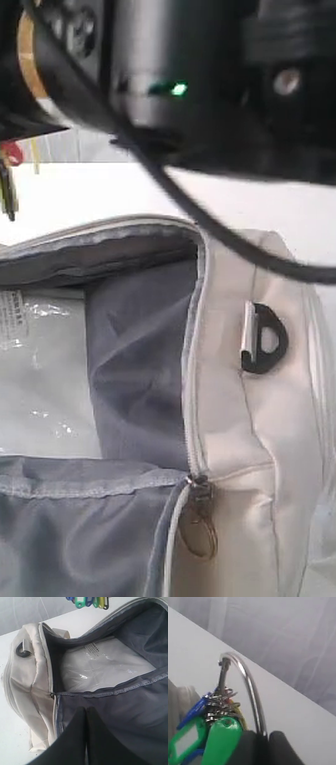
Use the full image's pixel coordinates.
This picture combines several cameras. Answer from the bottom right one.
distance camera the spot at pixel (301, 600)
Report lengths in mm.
664 mm
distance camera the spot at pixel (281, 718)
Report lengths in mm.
616 mm
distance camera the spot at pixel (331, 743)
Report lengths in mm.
599 mm
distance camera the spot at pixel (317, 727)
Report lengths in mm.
622 mm
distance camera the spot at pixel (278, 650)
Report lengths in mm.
773 mm
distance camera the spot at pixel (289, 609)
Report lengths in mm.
694 mm
